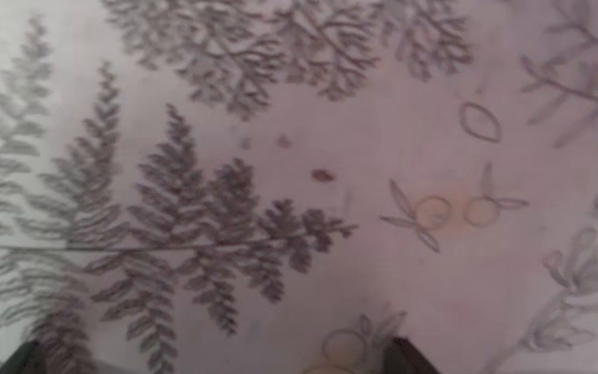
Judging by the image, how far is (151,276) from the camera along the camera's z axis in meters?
0.089

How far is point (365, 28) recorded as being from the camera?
7.4cm

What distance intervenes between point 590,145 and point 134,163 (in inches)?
3.13

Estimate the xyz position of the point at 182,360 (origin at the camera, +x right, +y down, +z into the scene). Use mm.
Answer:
(-25, 33, 99)

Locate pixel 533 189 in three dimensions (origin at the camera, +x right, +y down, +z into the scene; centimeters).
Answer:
(4.1, -0.1, 9.2)

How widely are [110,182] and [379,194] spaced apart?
4.9cm

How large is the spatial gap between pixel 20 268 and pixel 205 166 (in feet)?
0.138

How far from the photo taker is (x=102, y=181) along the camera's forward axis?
0.257 feet

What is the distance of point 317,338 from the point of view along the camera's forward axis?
0.332 feet

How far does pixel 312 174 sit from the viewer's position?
0.084 metres

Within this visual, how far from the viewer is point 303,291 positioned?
9.5 centimetres

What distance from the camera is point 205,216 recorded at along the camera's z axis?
0.085 metres

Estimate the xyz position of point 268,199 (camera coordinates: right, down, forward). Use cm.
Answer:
(-0.6, 0.2, 8.5)

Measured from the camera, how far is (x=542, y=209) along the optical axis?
9.4cm

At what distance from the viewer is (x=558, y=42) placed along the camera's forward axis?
0.261 ft

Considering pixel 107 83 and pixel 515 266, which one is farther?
pixel 515 266

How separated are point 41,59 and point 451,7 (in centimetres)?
6.7

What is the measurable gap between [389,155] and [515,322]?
0.149ft

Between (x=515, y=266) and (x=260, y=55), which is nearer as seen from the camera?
(x=260, y=55)
